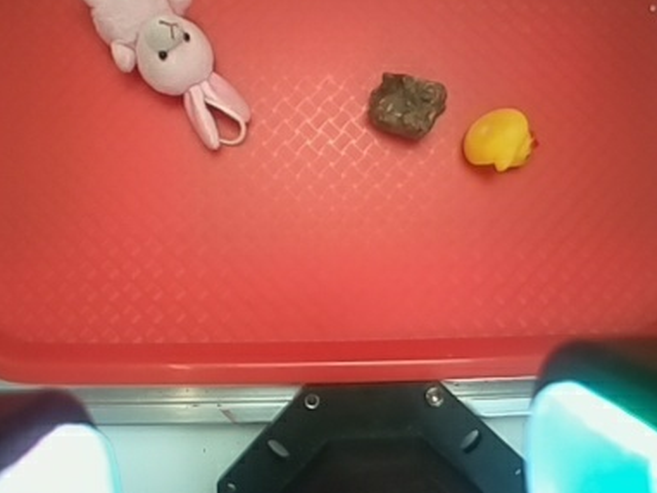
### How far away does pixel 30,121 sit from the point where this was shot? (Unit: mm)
293

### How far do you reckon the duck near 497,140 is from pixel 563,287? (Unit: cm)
8.5

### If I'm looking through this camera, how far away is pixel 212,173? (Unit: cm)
29.4

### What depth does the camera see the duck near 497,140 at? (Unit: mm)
279

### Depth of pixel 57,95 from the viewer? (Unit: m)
0.294

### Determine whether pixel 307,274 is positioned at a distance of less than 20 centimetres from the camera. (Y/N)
N

